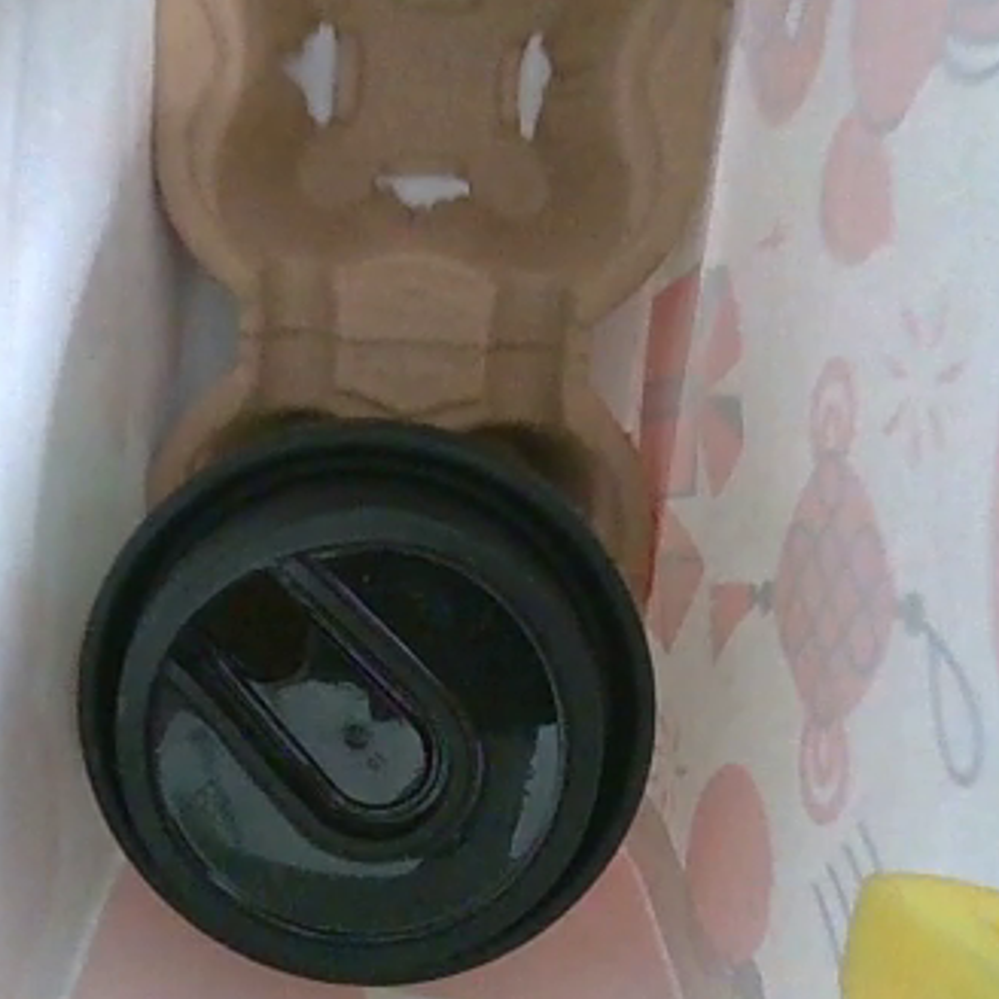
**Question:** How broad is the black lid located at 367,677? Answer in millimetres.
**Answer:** around 84 mm

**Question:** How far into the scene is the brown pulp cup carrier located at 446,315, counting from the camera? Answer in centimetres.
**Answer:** around 23.8 cm

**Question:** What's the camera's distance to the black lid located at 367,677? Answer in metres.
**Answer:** around 0.171 m

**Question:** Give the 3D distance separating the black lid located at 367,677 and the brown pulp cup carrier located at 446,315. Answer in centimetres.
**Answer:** around 9.3 cm

